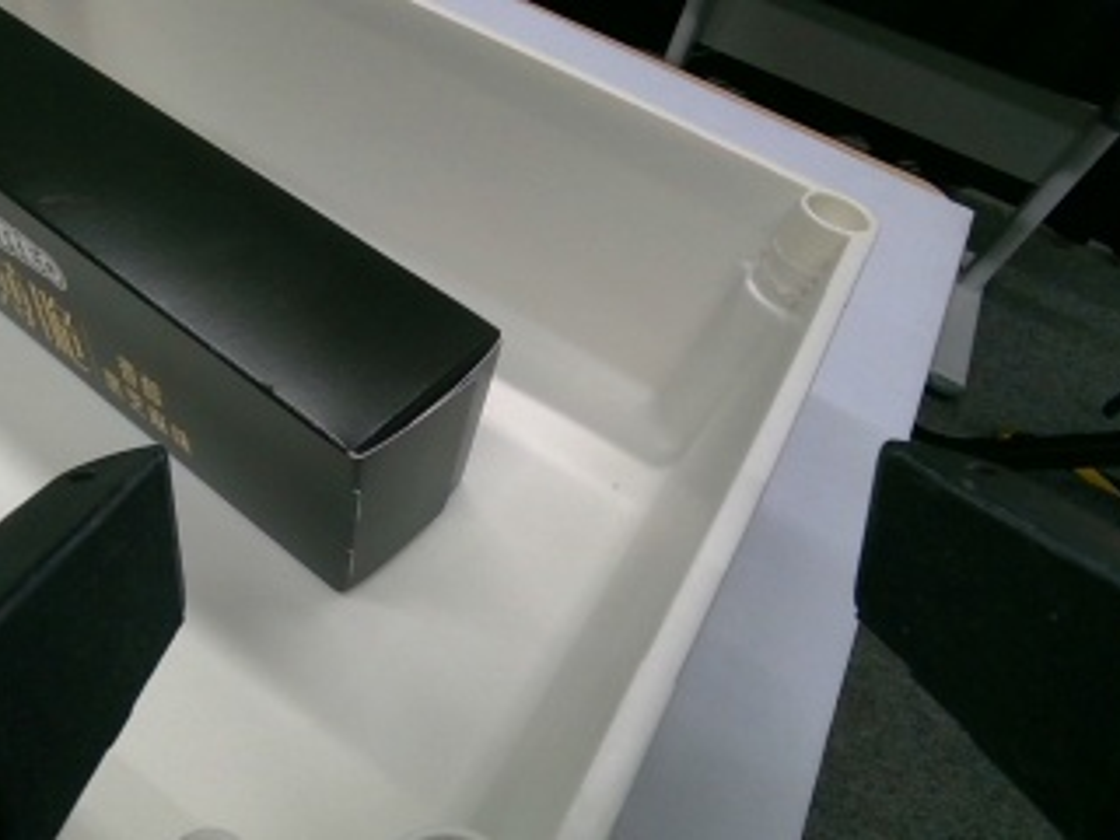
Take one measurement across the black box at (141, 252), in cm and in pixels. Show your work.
Real size ≈ 6.9 cm
Edge pixels: (60, 358), (221, 151)
Size in the image = √((221 − 60)² + (358 − 151)²) = 262 px
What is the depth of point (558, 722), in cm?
13.3
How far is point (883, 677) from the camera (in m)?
1.038
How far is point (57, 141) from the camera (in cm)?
17.8
